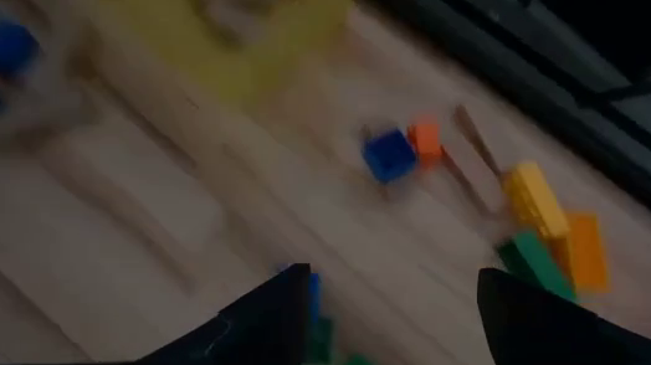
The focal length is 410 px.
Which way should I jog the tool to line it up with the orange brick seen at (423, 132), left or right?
right
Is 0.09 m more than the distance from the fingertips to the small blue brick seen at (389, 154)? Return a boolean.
false
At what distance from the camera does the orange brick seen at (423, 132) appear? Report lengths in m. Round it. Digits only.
0.33
